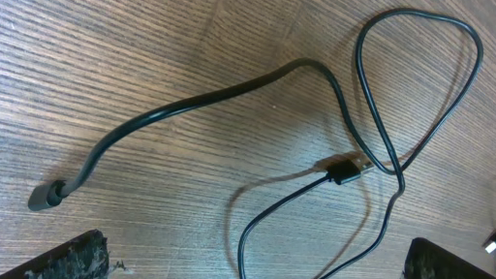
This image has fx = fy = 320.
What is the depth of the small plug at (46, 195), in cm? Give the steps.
Real size ≈ 1.4 cm
Edges: (28, 200), (60, 192)
Size in pixels = sqrt((60 - 28)^2 + (200 - 192)^2) = 33 px
Depth = focal length * real size / size in pixels = 320 * 1.4 / 33 = 13.6 cm
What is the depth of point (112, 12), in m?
0.12
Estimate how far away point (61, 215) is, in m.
0.14
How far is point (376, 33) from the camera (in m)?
0.18
